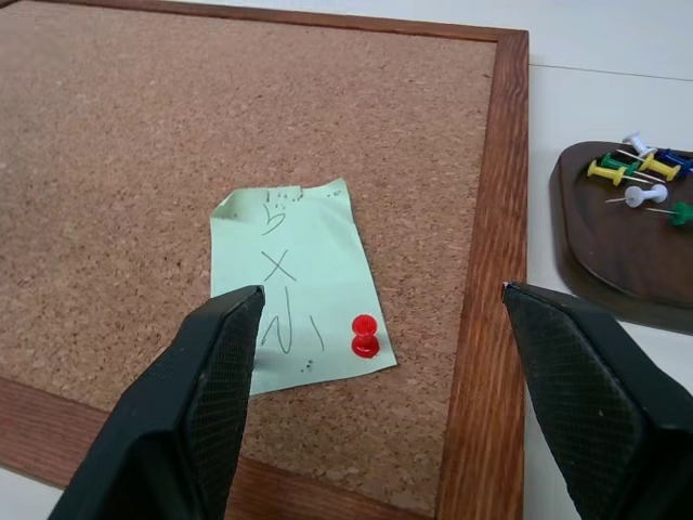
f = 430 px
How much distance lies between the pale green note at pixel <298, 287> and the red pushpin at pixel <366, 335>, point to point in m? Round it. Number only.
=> 0.03
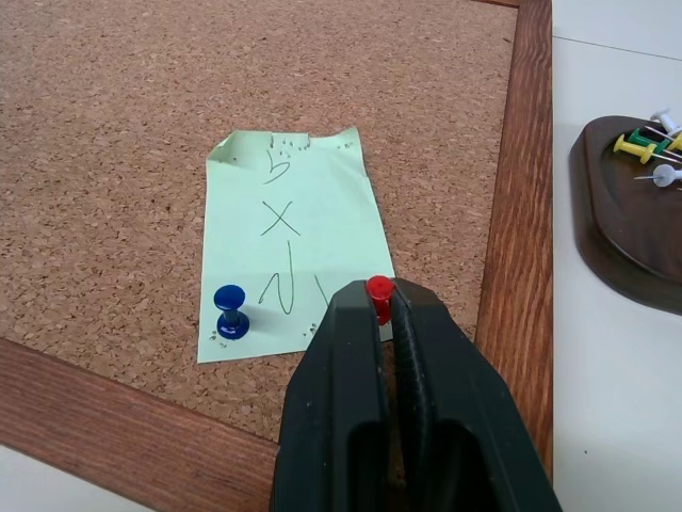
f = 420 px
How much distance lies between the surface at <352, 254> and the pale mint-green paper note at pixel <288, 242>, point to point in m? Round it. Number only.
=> 0.02
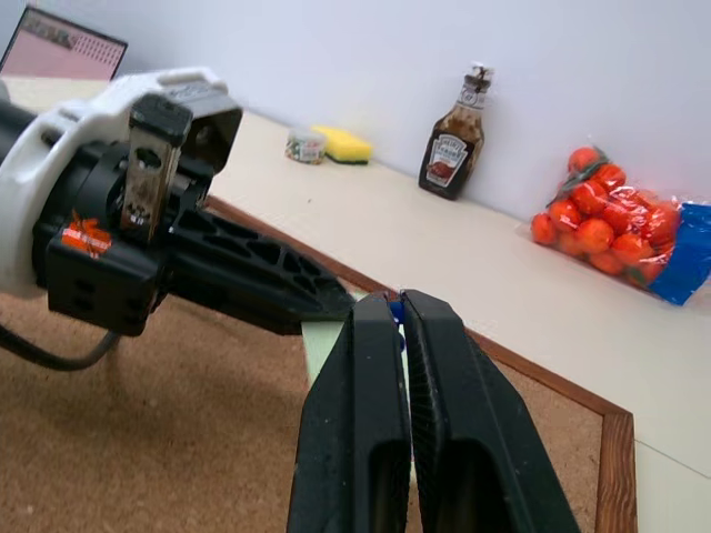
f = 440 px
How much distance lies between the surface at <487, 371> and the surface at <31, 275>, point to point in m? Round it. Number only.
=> 0.14
